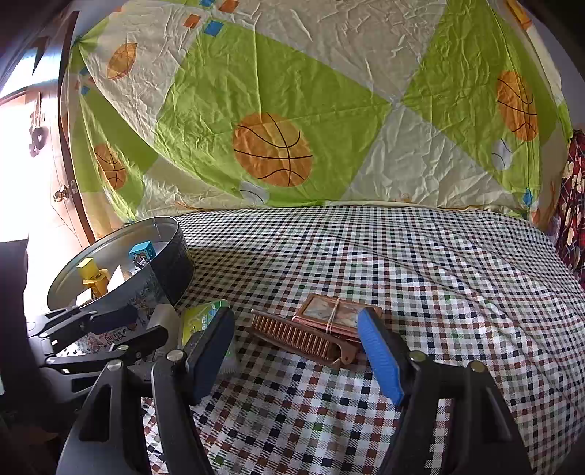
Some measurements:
Prompt: What depth would a depth sensor at the camera report for the point at (251, 306)? Use a full sentence.
Response: The point at (251, 306) lies at roughly 23.5 cm from the camera.

Prompt: I'd like to know the distance between the point at (160, 420) and the point at (408, 155). Use a full sentence.
Response: The real-world distance between the point at (160, 420) and the point at (408, 155) is approximately 45.4 cm.

Prompt: What's the distance from my viewpoint to the point at (408, 155)? Use a full sentence.
Response: In camera coordinates, the point at (408, 155) has a depth of 34.9 cm.

Prompt: Is it the point at (160, 420) or the point at (294, 343) that's farther from the camera? Use a full sentence.
Response: Between the point at (294, 343) and the point at (160, 420), the one that lies farther from the camera is the point at (294, 343).

Prompt: Find the depth of the point at (330, 102). Use a full sentence.
Response: Relative to the camera, the point at (330, 102) sits at a depth of 32.7 cm.

Prompt: Less than 22 cm between the lens and the point at (374, 409)?
Response: yes

Prompt: So how far away from us is the point at (340, 345) in this picture? Use a full sentence.
Response: The z-distance from the camera to the point at (340, 345) is 15.5 cm.

Prompt: In three-dimensional space, how far apart are the point at (330, 102) and the point at (340, 345)? Use a full sentence.
Response: A string stretched from the point at (330, 102) to the point at (340, 345) would measure 37.5 cm.

